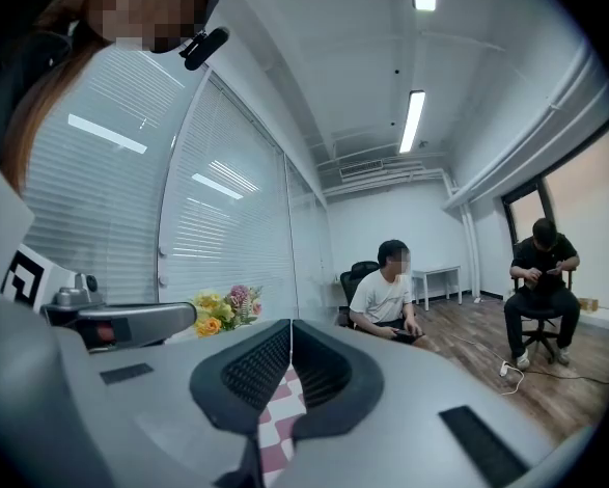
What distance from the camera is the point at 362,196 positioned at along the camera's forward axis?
3532 mm

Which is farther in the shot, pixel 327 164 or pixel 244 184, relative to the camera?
pixel 327 164

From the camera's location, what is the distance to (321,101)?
1.832 metres

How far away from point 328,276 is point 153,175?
2.765m

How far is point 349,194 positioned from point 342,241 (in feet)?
3.764

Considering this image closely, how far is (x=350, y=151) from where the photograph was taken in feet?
9.820

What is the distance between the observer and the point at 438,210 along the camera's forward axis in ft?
9.536

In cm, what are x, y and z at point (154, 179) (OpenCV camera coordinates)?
(-52.3, -22.9, 38.8)

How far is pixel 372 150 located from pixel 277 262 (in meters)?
3.148

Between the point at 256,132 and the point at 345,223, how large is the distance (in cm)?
286.3

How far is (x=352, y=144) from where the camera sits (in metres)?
2.814

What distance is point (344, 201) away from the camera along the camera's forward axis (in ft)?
12.010

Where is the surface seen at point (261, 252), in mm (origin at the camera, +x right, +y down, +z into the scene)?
(-273, 58, 984)

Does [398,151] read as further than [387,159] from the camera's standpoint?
No

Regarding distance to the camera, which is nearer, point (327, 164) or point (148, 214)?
point (148, 214)

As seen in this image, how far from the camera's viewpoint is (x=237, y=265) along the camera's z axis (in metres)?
0.755

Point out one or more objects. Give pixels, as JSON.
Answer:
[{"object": "checked table", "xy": [278, 428]}]

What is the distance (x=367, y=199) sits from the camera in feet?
11.429
